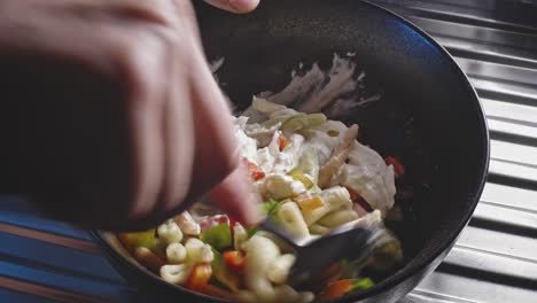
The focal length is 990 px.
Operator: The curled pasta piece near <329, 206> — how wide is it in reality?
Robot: 14 millimetres.
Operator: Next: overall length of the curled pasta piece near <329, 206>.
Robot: 34 millimetres.
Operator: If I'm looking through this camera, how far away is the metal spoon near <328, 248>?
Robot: 597 millimetres.
